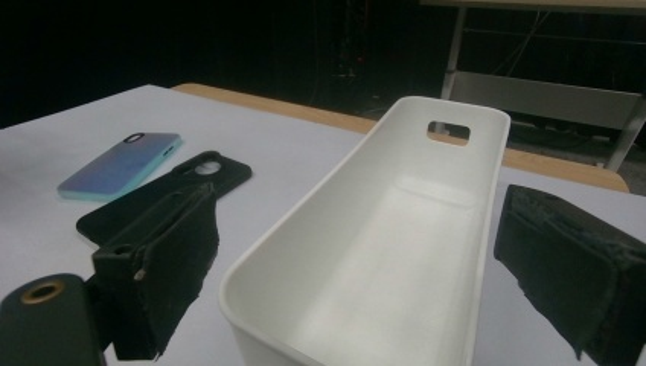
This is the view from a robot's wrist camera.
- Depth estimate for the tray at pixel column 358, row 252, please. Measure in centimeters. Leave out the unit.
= 27.6
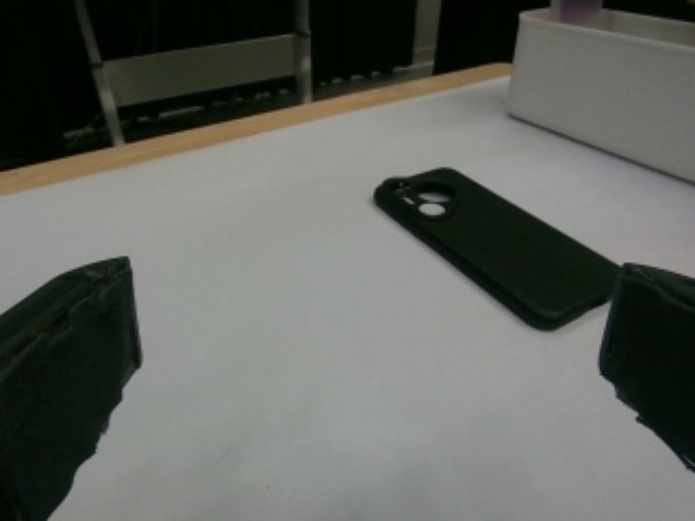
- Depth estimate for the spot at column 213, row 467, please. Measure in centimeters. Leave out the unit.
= 18.5
